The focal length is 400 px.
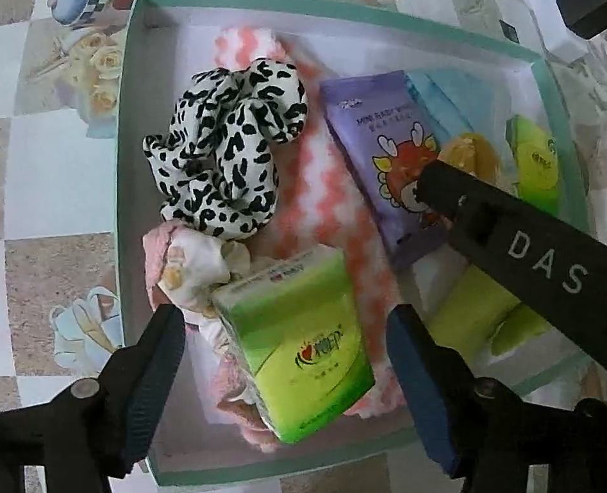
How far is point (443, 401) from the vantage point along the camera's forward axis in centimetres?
7.5

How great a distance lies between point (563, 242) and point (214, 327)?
122mm

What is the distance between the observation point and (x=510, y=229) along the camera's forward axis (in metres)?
0.09

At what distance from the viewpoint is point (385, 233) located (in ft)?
0.62

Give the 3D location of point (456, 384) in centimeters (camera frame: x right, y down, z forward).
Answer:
(3.4, 3.1, 7.9)

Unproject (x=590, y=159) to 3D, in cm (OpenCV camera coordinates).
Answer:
(27.9, -7.6, 30.0)

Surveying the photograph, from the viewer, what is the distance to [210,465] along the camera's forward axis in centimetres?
15.6

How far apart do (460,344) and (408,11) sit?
23.0 cm

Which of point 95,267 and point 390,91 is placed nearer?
point 95,267

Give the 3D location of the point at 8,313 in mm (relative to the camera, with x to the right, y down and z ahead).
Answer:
(-142, 36, 150)

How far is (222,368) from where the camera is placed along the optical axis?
14.7cm

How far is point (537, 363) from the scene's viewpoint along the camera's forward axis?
237 millimetres

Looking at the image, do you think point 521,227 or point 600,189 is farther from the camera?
point 600,189

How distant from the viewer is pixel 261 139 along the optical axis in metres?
0.14

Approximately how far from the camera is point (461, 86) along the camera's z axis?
0.21 metres

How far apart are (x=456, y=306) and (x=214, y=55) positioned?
7.39 inches

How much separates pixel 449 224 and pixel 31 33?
0.27 metres

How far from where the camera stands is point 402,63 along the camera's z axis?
0.758 ft

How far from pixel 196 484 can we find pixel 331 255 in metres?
0.11

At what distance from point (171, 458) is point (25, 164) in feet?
0.53

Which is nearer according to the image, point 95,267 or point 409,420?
point 95,267

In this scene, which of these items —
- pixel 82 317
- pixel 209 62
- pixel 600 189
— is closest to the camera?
pixel 82 317

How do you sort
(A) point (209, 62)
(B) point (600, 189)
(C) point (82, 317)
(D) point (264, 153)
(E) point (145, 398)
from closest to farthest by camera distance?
(E) point (145, 398) → (D) point (264, 153) → (C) point (82, 317) → (A) point (209, 62) → (B) point (600, 189)
